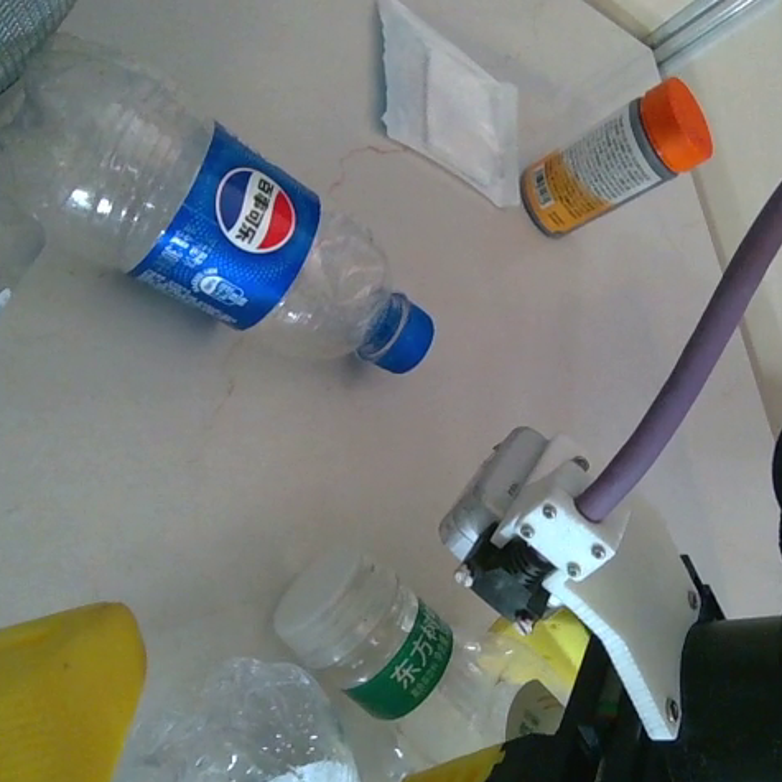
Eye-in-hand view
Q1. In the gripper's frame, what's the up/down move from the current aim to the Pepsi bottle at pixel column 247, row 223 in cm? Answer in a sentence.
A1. In the gripper's frame, the Pepsi bottle at pixel column 247, row 223 sits relative to its pointing line, up or down, at 3.3 cm up.

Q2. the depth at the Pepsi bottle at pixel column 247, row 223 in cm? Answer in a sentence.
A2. The camera depth at the Pepsi bottle at pixel column 247, row 223 is 19.9 cm.

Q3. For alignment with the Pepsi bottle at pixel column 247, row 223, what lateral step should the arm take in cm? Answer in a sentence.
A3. The lateral move that lines the hand up with the Pepsi bottle at pixel column 247, row 223 is 6.6 cm left.

